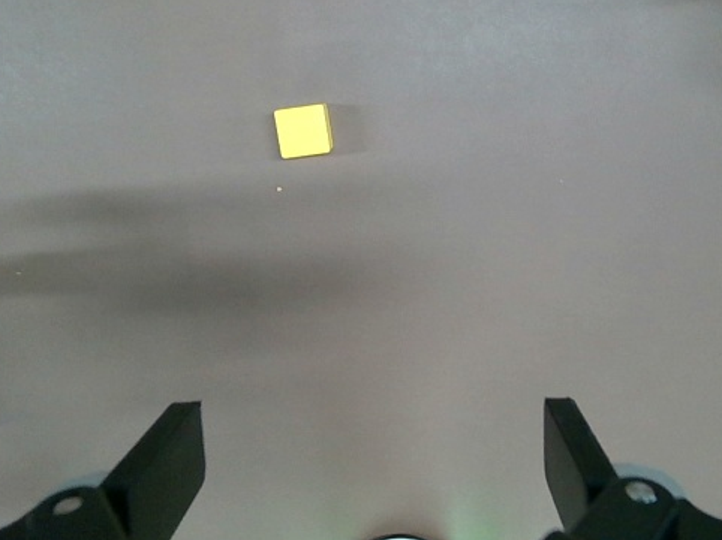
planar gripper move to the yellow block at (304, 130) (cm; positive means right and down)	[-9.3, -8.0]
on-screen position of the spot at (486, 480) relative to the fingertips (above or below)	below
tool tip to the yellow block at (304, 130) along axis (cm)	42.9
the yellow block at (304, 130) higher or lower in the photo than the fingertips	higher
